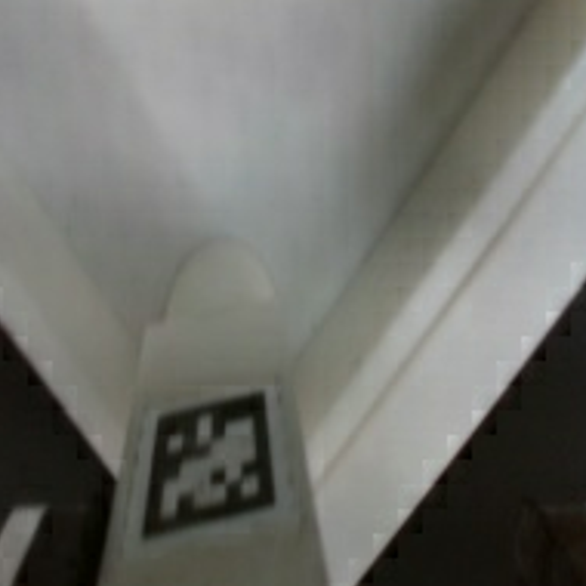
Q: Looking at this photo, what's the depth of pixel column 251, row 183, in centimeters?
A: 13.0 cm
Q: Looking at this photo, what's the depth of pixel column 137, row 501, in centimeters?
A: 7.6 cm
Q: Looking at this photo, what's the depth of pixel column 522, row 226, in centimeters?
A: 11.5 cm
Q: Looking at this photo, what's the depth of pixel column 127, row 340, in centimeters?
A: 13.4 cm
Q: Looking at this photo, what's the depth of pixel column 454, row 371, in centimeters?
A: 12.1 cm
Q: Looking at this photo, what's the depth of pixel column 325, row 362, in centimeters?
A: 13.1 cm
